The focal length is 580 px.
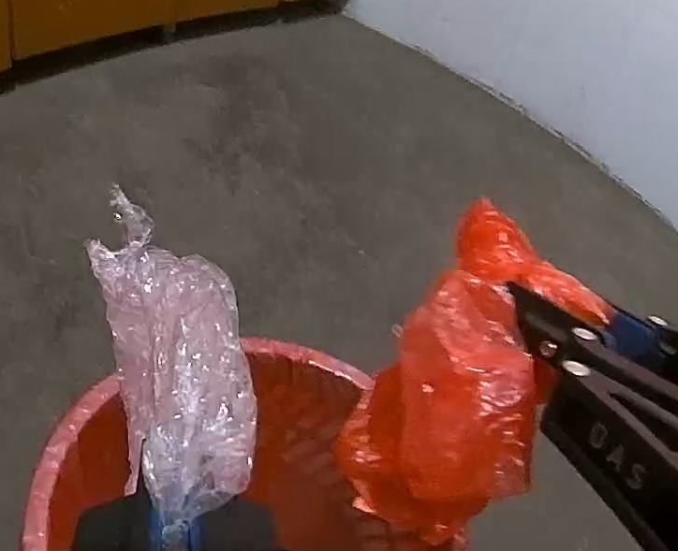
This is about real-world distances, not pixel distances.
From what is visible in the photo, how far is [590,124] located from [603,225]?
0.372m

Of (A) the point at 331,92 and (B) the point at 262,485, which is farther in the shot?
(A) the point at 331,92

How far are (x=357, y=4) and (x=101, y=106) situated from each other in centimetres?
106.9

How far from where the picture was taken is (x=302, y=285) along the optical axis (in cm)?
86.5

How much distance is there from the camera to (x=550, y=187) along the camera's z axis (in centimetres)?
135.4

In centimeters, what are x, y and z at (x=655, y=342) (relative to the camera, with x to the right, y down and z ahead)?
(11.2, 2.0, 17.8)

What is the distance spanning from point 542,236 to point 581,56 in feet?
2.103

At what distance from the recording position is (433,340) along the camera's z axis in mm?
163

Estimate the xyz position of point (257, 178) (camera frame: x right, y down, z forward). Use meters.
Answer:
(-0.142, -0.176, 1.028)

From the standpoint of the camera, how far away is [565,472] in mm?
765

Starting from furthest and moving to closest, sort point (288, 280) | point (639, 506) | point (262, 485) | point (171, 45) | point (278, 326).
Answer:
point (171, 45) → point (288, 280) → point (278, 326) → point (262, 485) → point (639, 506)

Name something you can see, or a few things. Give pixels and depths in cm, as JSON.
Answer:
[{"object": "red basket", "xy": [67, 442], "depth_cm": 31.1}]

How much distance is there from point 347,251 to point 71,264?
43.9 centimetres

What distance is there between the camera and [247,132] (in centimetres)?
113.0

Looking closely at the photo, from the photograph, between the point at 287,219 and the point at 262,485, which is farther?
the point at 287,219

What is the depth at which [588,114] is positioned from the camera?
1507 millimetres

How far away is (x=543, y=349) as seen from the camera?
0.567 ft

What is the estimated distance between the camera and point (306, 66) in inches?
56.65
